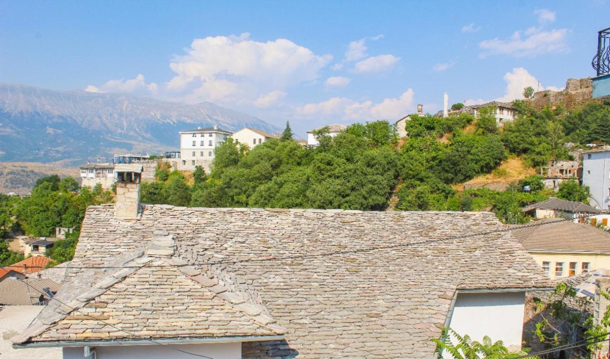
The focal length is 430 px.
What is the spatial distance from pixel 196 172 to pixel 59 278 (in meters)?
46.5

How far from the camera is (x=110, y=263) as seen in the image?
28.6 ft

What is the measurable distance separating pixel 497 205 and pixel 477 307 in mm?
39448

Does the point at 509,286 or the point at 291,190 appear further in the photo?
the point at 291,190

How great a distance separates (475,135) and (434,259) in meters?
55.5

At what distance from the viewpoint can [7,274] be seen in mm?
36469

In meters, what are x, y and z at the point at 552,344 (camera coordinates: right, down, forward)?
(7.40, 4.96, 13.02)

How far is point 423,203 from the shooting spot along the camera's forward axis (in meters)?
49.0

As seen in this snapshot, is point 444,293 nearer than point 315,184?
Yes

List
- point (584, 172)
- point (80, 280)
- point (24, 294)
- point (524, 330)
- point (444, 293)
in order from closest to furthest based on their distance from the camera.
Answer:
point (80, 280) < point (444, 293) < point (524, 330) < point (24, 294) < point (584, 172)

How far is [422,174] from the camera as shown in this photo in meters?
55.6

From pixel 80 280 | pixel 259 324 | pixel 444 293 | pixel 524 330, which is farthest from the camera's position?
pixel 524 330

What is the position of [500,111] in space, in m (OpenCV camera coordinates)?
(30.30, -10.62, 67.44)

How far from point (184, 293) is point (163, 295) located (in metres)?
0.31

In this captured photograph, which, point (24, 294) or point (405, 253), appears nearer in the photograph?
point (405, 253)

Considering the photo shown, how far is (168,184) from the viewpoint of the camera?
72875mm

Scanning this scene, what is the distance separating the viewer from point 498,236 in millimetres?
11805

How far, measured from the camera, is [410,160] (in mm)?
57844

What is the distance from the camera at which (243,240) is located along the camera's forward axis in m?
10.3

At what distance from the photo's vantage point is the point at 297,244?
34.7ft

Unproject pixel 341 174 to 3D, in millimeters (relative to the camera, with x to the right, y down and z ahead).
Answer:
(4363, -591, 51312)

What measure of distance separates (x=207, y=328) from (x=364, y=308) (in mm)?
3805

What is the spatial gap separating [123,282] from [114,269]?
659mm
